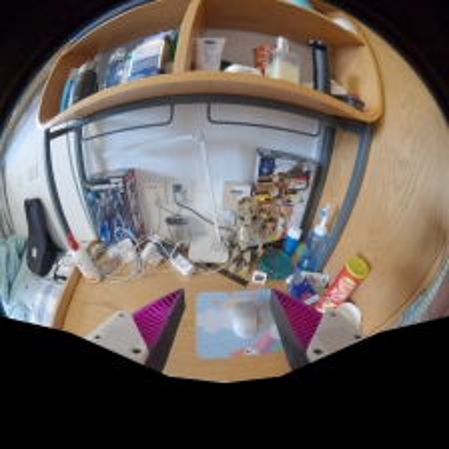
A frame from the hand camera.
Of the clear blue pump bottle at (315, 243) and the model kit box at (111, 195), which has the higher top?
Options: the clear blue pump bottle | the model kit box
the model kit box
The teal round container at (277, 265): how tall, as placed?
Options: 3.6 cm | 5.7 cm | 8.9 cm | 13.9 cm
3.6 cm
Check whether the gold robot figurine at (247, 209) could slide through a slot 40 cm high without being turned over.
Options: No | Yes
Yes
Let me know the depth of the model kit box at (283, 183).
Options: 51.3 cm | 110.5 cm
51.3 cm
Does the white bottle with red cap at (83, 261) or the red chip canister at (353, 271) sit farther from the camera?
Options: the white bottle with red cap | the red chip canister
the white bottle with red cap
